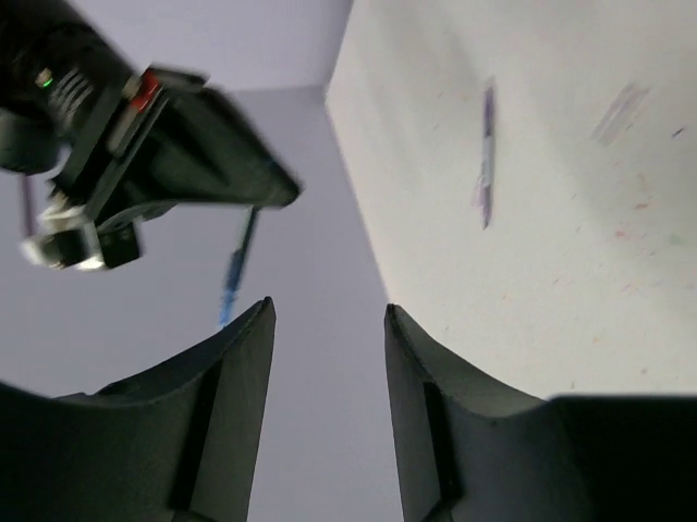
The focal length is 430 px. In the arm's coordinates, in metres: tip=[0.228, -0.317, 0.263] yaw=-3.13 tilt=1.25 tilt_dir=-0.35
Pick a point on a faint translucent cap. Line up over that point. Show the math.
Faint translucent cap: at (622, 109)
Going straight down, the gripper lands: right of the picture
Offset right in the picture ≈ -0.113 m
Offset up in the picture ≈ 0.035 m
Picture right, in the arm's axes = (cos(yaw), sin(yaw)) = (cos(-3.13), sin(-3.13)) = (-1.000, -0.012)
Picture up, in the arm's axes = (-sin(yaw), cos(yaw)) = (0.012, -1.000)
Move = offset right · picture right + offset up · picture up = -0.113 · (-1.000, -0.012) + 0.035 · (0.012, -1.000) = (0.113, -0.034) m
Goal = tip + move = (0.228, -0.317) + (0.113, -0.034) = (0.341, -0.351) m
Distance to move = √(0.113² + (-0.034)²) = 0.118 m
Lined up before moving (within 0.02 m)? 0.118 ≥ 0.02, so no
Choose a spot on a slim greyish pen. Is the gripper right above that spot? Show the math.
Slim greyish pen: at (487, 152)
Going straight down, the gripper lands: right of the picture
Offset right in the picture ≈ -0.239 m
Offset up in the picture ≈ -0.031 m
Picture right, in the arm's axes = (cos(yaw), sin(yaw)) = (cos(-3.13), sin(-3.13)) = (-1.000, -0.012)
Picture up, in the arm's axes = (-sin(yaw), cos(yaw)) = (0.012, -1.000)
Move = offset right · picture right + offset up · picture up = -0.239 · (-1.000, -0.012) + (-0.031) · (0.012, -1.000) = (0.239, 0.034) m
Goal = tip + move = (0.228, -0.317) + (0.239, 0.034) = (0.467, -0.283) m
Distance to move = √(0.239² + 0.034²) = 0.241 m
Lined up (within 0.02 m)? 0.241 ≥ 0.02, so no
